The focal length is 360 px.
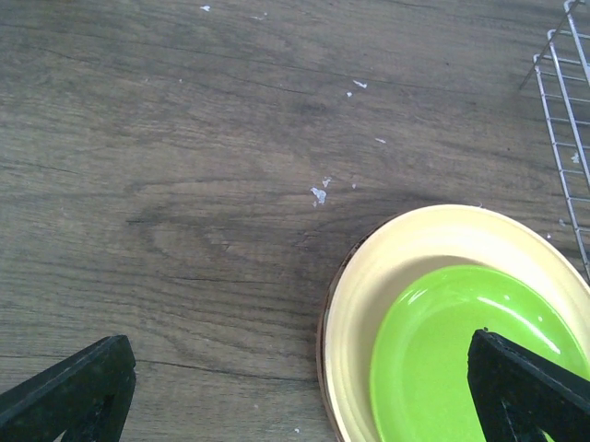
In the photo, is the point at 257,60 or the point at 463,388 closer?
the point at 463,388

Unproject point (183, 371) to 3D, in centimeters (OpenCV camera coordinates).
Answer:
(-7.5, 9.7, 23.6)

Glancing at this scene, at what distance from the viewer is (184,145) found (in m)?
0.307

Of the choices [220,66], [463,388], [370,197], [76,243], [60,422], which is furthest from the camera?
[220,66]

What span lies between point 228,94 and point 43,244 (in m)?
0.196

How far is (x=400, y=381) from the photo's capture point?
21.8 cm

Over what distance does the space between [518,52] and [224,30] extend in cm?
34.3

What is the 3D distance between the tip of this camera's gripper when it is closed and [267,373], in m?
0.163

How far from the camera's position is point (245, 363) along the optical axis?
243 millimetres

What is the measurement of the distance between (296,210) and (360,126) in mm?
112

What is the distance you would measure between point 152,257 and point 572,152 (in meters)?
0.416

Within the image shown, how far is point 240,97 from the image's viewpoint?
1.107 feet

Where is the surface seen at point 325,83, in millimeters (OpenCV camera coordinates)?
(27, -141, 360)

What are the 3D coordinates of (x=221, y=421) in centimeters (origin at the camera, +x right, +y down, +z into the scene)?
(-4.9, 12.5, 22.7)

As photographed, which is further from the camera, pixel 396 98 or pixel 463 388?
pixel 396 98

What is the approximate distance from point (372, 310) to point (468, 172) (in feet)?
0.621

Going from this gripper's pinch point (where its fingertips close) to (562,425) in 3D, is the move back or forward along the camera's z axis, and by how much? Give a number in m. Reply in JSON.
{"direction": "back", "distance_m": 0.033}

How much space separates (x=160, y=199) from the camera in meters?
0.284

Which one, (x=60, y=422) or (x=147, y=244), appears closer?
(x=60, y=422)

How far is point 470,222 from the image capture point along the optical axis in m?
0.254

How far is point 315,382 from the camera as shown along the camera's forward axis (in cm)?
24.4

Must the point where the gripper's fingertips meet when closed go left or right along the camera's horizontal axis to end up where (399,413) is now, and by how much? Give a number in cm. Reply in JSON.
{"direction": "right", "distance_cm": 5.9}

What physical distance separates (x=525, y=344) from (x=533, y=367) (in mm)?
207

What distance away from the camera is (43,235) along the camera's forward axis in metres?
0.259

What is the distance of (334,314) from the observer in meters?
0.211

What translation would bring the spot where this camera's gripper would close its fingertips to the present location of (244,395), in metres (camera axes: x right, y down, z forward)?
(-0.036, 0.077, 0.140)

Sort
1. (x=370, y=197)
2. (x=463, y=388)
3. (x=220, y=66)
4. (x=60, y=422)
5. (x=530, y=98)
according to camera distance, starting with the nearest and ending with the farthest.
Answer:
1. (x=60, y=422)
2. (x=463, y=388)
3. (x=370, y=197)
4. (x=220, y=66)
5. (x=530, y=98)
